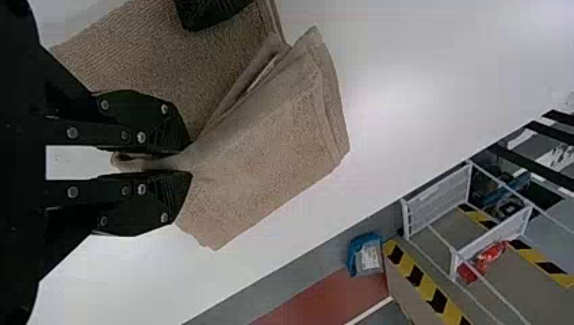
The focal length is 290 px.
Which of the two, the spot at pixel (x=386, y=210) or the towel at pixel (x=271, y=153), is further from the camera? the spot at pixel (x=386, y=210)
Which of the two, the spot at pixel (x=326, y=198) or the spot at pixel (x=555, y=275), is further from the camera? the spot at pixel (x=555, y=275)
Which of the two, the spot at pixel (x=30, y=210) or the spot at pixel (x=61, y=16), is further from the camera? the spot at pixel (x=61, y=16)
Which of the two, the spot at pixel (x=512, y=126) or the spot at pixel (x=488, y=15), is further from the camera? the spot at pixel (x=512, y=126)
What is the true 3D distance from the spot at pixel (x=30, y=210) to the towel at pixel (x=271, y=153)? 15.0 cm
What is the direct line distance between the spot at pixel (x=386, y=210) and the spot at pixel (x=326, y=198)? 167.4 cm
